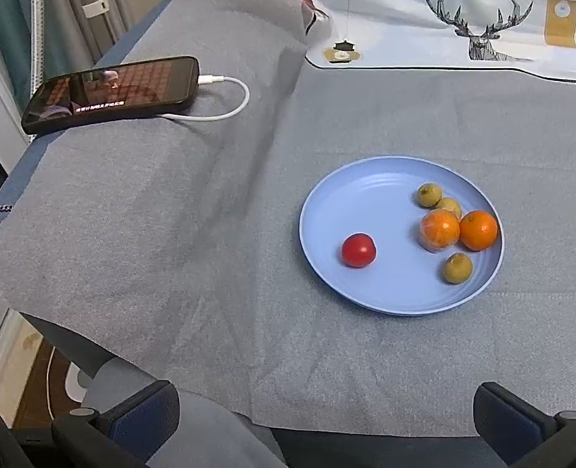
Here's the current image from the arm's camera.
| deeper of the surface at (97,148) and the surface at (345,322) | the surface at (345,322) |
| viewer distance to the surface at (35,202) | 29 centimeters |
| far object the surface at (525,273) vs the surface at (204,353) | the surface at (525,273) |
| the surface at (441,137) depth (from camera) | 53 centimeters |
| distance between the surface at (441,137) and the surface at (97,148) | 39 centimeters |
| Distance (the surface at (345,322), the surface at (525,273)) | 18 centimeters |
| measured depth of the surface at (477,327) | 36 centimeters |
